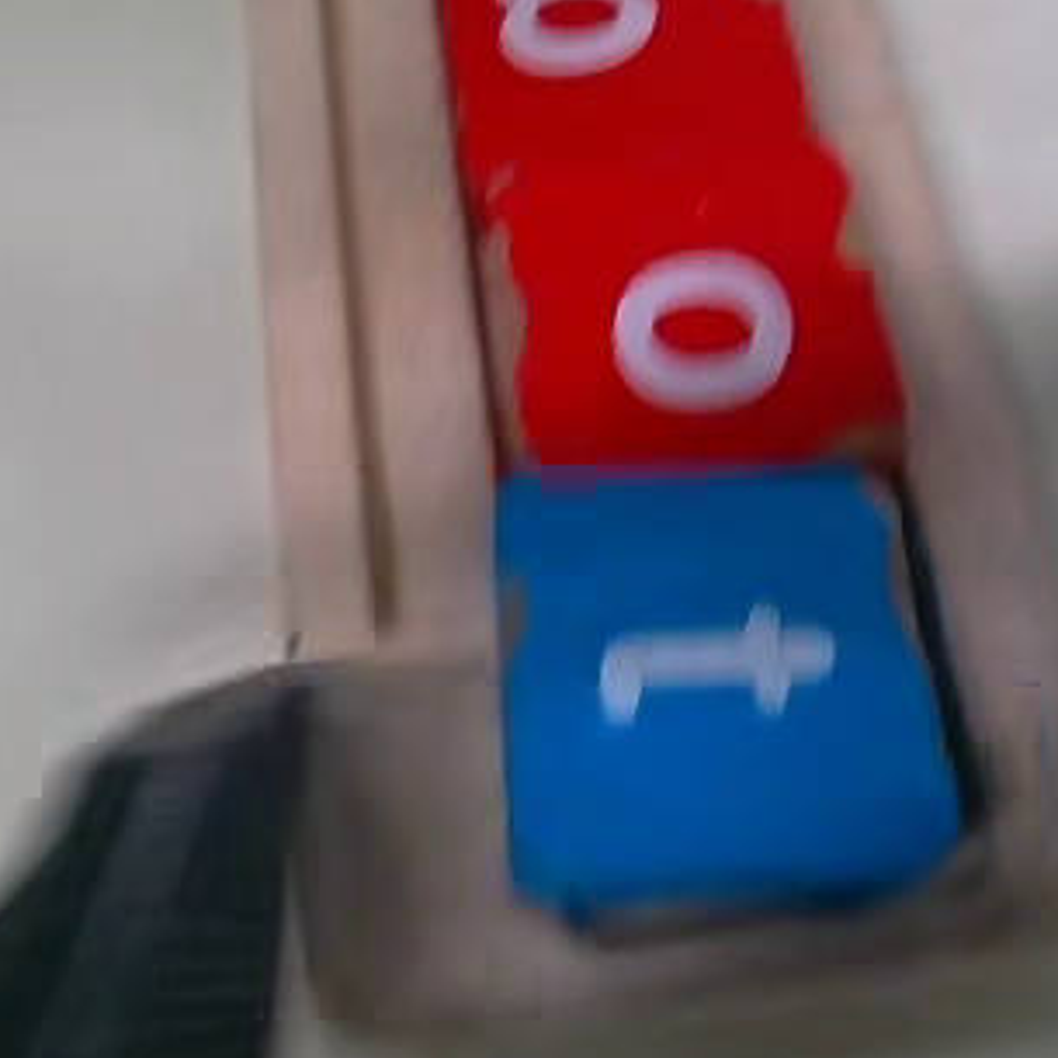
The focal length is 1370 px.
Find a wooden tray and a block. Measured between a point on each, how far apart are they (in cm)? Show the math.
Wooden tray: at (424, 934), depth ≈ 9.7 cm
Block: at (723, 726), depth ≈ 9.4 cm
Offset in the image plane ≈ 2.6 cm
Depth offset = 9.7 - 9.4 = 0.3 cm
Total distance = √(offset in the image plane² + depth offset²) = √(2.6² + 0.3²) = 2.6 cm
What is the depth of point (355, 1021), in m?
0.10
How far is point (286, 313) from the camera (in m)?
0.12
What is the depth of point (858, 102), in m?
0.12
